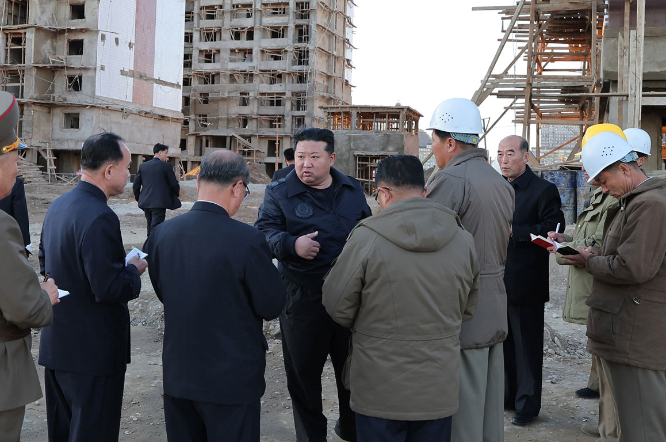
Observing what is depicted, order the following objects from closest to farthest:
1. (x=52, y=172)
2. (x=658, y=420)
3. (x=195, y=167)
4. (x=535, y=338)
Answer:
(x=658, y=420), (x=535, y=338), (x=52, y=172), (x=195, y=167)

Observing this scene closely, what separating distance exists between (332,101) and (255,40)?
7.24 metres

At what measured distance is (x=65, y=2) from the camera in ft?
116

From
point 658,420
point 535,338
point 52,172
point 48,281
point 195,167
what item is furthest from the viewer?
point 195,167

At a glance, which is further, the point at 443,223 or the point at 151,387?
the point at 151,387

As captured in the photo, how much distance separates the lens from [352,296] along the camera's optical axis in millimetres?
3161

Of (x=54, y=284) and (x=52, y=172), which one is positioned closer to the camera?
(x=54, y=284)

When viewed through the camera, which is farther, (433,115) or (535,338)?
(535,338)

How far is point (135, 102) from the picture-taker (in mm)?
38281

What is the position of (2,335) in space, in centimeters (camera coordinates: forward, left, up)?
(270, 129, -44)

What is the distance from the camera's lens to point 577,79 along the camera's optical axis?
15.6 meters

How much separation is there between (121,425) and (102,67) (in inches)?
1315

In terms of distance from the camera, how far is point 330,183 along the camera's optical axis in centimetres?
455

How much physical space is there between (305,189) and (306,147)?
28 centimetres

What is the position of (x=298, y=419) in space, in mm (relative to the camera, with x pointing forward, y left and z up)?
(4643, 231, -1289)

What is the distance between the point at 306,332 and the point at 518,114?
43.7 feet

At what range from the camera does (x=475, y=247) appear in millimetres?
3794

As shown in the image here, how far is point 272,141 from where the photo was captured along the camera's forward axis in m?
48.6

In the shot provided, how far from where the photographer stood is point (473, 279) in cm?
336

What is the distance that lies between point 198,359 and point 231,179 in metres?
0.80

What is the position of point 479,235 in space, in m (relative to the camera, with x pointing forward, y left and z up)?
(3.81, -0.80, -0.07)

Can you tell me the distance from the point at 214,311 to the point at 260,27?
47.8 metres

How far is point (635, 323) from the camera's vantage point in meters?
3.75
